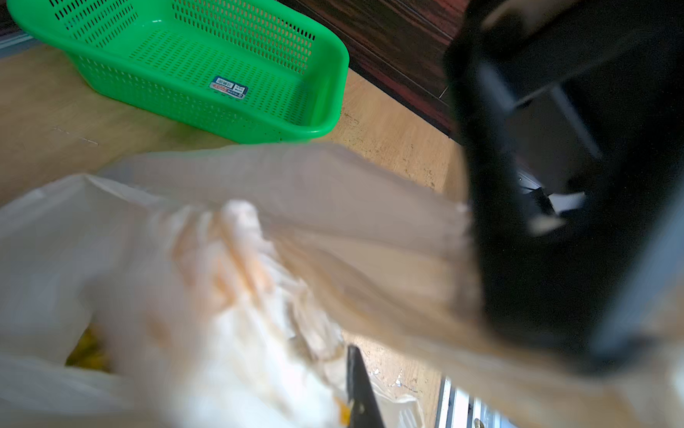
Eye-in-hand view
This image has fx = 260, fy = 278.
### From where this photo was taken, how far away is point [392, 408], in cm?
31.1 cm

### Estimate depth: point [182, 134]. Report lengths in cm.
37.6 cm

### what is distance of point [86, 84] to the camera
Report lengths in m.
0.357 m

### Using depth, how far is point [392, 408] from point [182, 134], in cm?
44.0 cm

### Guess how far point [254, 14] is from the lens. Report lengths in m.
0.444 m

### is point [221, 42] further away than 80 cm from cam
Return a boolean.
false

